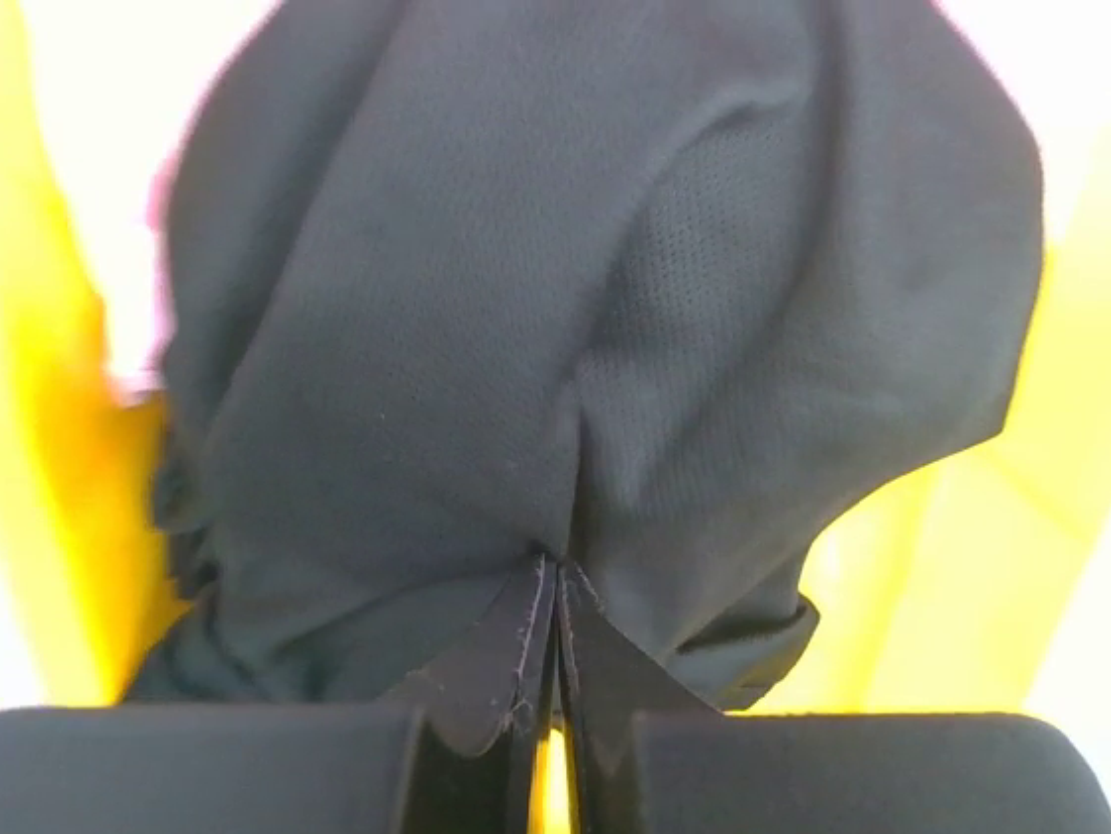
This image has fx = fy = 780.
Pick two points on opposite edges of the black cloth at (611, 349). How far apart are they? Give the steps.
Real size ≈ 17.2 cm
Endpoints: (170, 345), (1018, 354)
Size in pixels = √((1018 - 170)² + (354 - 345)²) = 848 px
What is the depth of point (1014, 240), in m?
0.151
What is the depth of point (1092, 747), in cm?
28.6
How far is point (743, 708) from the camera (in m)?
0.248
